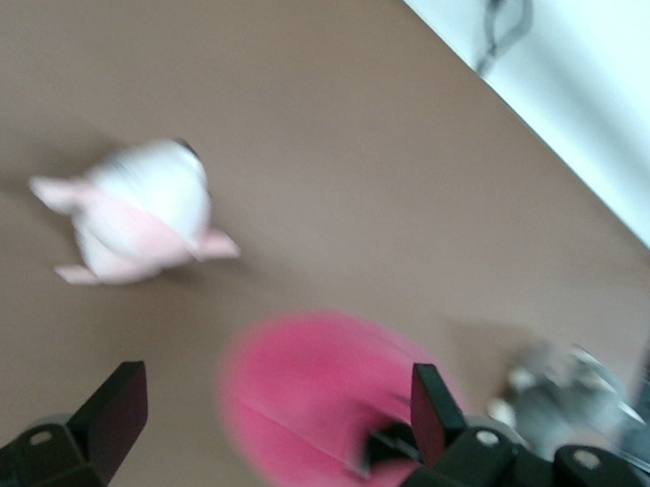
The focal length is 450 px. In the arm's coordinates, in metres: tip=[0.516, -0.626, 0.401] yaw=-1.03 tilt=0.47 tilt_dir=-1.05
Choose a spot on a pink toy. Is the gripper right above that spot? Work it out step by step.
Pink toy: at (139, 208)
Going straight down, the gripper lands at: (160, 265)
Gap right in the picture ≈ -0.019 m
Gap up in the picture ≈ 0.054 m
Picture right, in the arm's axes = (cos(yaw), sin(yaw)) = (cos(-1.03), sin(-1.03)) = (0.515, -0.857)
Picture up, in the arm's axes = (-sin(yaw), cos(yaw)) = (0.857, 0.515)
Move = gap right · picture right + gap up · picture up = -0.019 · (0.515, -0.857) + 0.054 · (0.857, 0.515) = (0.036, 0.044) m
New position = tip + move = (0.516, -0.626) + (0.036, 0.044) = (0.552, -0.582) m
Length of the move = √(0.036² + 0.044²) = 0.057 m
Lined up (within 0.02 m)? 0.057 ≥ 0.02, so no
